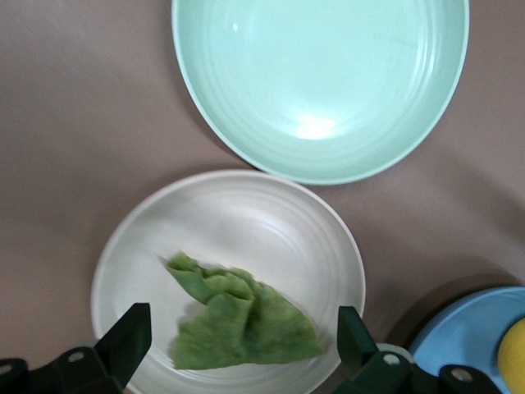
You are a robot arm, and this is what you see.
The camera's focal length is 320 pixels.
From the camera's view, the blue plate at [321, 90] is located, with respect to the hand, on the right.
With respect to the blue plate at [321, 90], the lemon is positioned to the right in the frame.
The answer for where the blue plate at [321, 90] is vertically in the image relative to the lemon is up.
